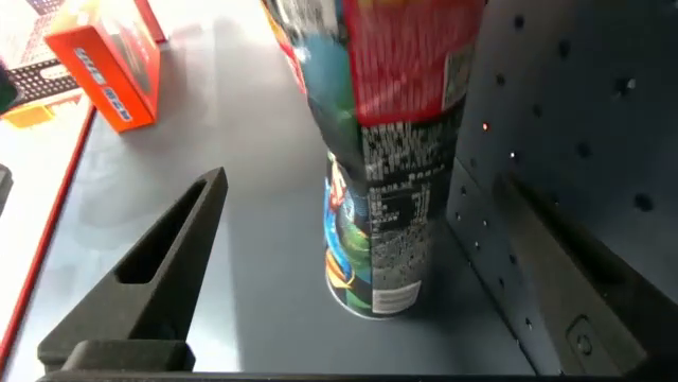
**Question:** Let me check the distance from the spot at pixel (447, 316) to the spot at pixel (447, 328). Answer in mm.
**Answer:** 6 mm

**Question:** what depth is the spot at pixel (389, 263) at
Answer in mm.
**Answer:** 146 mm

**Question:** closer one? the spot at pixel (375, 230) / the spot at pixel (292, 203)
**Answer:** the spot at pixel (375, 230)

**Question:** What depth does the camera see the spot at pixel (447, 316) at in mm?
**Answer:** 195 mm

